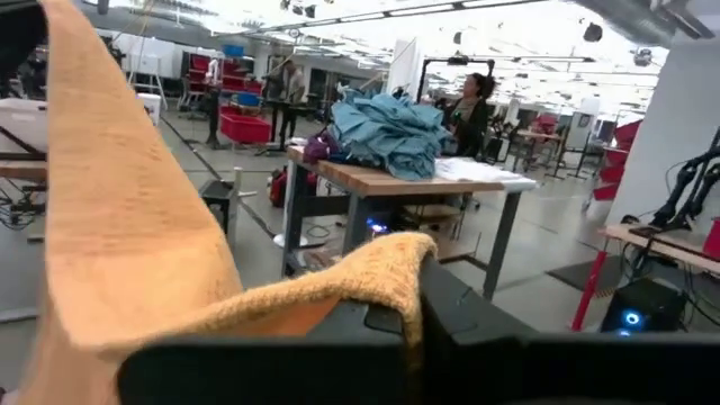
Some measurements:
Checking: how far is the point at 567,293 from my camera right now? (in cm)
Somewhere near 304.1 cm.

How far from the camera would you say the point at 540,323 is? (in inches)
The camera is 100.1 in from the point at 540,323.

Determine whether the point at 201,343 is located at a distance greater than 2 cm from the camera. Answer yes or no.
yes

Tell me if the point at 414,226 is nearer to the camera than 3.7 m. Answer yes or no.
yes

